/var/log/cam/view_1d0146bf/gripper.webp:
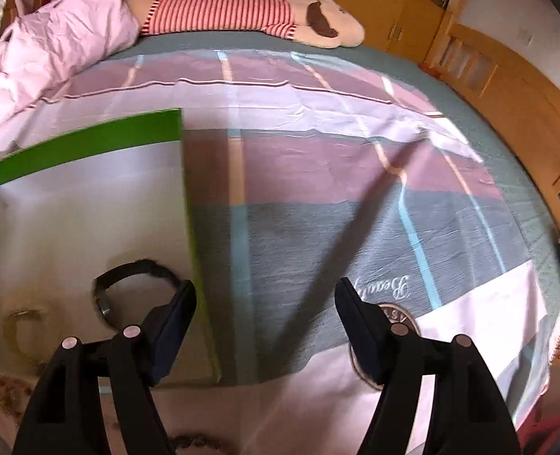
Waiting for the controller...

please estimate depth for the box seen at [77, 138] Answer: 14.9 centimetres
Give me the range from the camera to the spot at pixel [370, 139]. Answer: 33.1 centimetres
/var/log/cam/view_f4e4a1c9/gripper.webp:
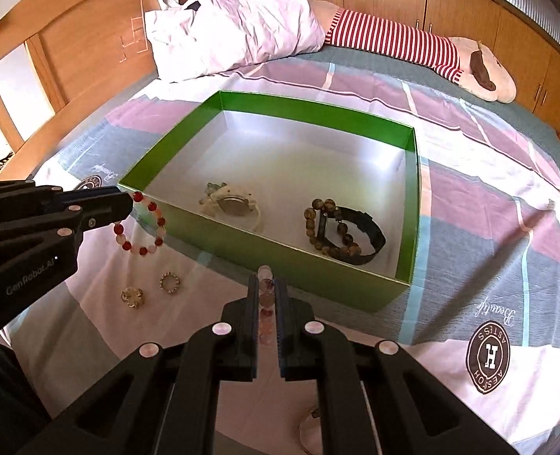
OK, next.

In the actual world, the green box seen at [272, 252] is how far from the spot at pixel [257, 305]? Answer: 7.9 centimetres
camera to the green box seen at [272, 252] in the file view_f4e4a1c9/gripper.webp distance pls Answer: 17.2 centimetres
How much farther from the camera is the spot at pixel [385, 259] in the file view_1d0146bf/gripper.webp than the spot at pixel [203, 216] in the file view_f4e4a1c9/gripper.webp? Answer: 4.6 centimetres
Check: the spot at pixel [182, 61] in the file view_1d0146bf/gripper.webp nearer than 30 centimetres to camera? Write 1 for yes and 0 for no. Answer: 0
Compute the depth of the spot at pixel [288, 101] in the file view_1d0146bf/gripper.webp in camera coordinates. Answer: 34.9 centimetres
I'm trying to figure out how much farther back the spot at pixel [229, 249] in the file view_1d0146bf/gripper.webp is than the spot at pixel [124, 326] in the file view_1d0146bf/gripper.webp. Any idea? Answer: 5.5 centimetres
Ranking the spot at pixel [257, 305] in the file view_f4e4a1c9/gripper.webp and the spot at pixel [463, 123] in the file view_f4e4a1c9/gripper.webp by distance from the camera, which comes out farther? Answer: The spot at pixel [463, 123] in the file view_f4e4a1c9/gripper.webp
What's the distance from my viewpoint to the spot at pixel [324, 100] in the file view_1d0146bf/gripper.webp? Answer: 38.0 centimetres
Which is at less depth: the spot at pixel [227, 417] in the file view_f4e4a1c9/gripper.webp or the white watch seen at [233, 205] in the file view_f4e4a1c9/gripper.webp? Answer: The spot at pixel [227, 417] in the file view_f4e4a1c9/gripper.webp
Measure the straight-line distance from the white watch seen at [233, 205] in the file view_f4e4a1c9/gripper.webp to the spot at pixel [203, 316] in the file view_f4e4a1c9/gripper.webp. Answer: 11.3 centimetres
